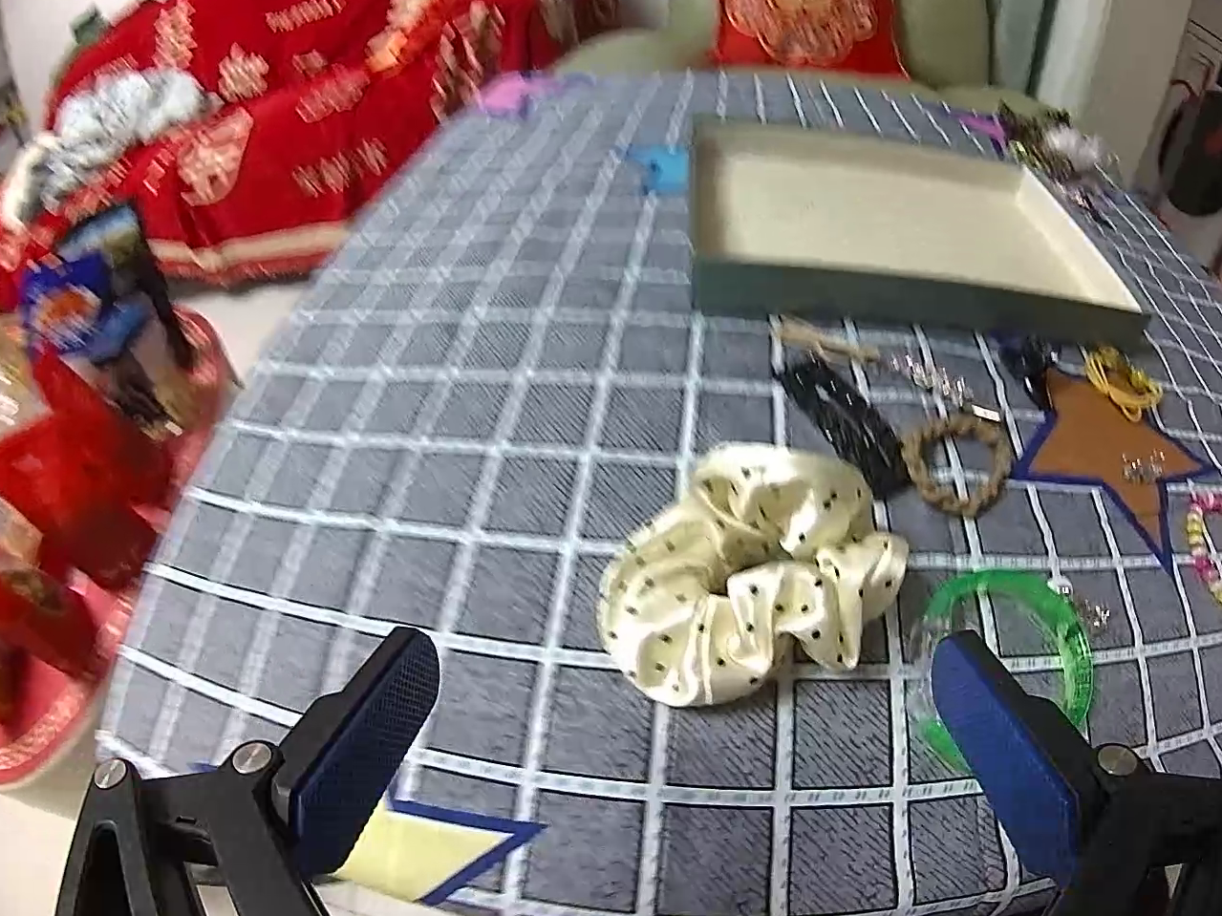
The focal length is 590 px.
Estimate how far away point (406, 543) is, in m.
0.21
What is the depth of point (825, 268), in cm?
26.9
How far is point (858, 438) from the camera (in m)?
0.24
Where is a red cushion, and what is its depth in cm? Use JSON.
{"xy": [795, 6], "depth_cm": 92.1}
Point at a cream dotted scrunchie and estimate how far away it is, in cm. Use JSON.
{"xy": [673, 596], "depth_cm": 18.1}
